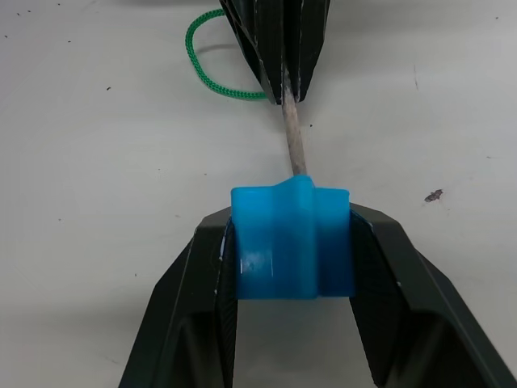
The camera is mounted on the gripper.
Q1. What is the depth value of the blue block? Use a full sentence.
A1. The depth of the blue block is 7.6cm.

Q2. What's the actual width across the blue block? Use a full sentence.
A2. The breadth of the blue block is about 2.9cm.

